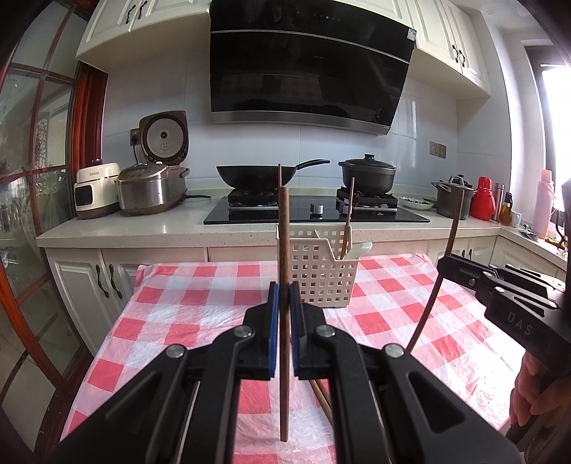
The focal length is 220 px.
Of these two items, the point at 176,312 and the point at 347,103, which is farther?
the point at 347,103

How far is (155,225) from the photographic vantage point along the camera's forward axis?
59.5 cm

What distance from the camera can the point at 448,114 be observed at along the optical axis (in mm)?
1077

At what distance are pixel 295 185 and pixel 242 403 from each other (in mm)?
1031

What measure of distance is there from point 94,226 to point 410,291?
101.3cm

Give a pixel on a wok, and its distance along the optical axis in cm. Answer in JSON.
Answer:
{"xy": [257, 174], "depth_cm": 70.1}

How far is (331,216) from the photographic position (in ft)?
2.27

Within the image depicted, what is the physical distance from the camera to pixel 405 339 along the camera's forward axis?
0.31 m

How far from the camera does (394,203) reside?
817mm

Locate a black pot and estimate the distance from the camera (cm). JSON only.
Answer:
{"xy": [368, 174], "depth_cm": 77.0}

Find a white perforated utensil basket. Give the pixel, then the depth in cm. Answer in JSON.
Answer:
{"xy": [321, 271], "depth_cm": 37.4}

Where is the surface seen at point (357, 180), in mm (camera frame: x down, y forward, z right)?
(-210, 804, 279)

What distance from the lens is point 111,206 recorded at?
2.356 ft

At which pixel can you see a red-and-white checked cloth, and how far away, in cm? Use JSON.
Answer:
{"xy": [200, 303], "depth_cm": 40.3}

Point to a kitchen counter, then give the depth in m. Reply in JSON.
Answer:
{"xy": [143, 228], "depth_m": 0.562}

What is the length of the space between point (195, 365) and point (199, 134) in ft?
3.70

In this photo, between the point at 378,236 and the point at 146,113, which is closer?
the point at 378,236

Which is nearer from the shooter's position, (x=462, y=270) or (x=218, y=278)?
(x=462, y=270)

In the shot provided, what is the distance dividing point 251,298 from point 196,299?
0.383 feet

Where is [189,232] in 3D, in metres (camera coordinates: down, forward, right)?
(-0.007, 0.535, -0.246)

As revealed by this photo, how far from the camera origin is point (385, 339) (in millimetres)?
314

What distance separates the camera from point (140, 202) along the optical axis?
669mm

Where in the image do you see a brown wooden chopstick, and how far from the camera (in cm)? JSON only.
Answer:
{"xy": [284, 249], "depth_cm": 12.1}
